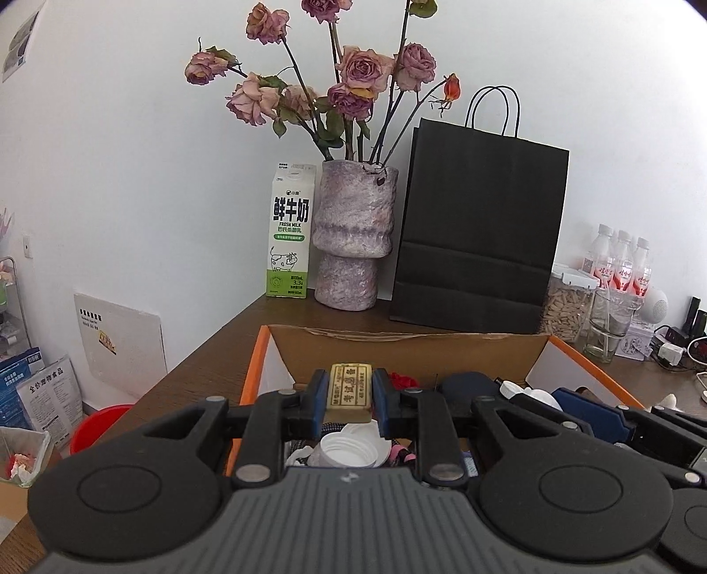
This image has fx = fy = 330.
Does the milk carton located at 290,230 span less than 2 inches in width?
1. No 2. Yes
1.
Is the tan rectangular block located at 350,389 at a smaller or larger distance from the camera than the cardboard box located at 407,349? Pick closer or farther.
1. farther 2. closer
2.
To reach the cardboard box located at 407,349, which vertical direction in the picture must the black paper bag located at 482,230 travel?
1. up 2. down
2.
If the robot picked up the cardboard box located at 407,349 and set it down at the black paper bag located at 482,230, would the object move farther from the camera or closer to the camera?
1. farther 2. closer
1.
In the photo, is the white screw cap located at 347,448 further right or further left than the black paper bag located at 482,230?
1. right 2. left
2.
